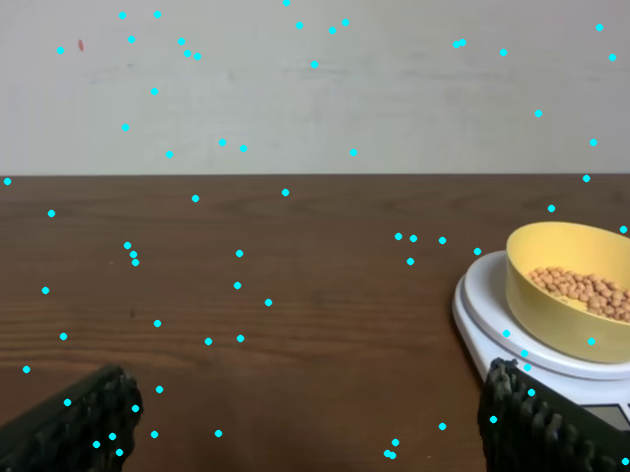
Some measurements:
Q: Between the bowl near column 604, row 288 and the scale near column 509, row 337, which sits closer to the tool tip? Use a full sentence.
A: Of the bowl near column 604, row 288 and the scale near column 509, row 337, the one closer to the gripper's fingertips is the scale.
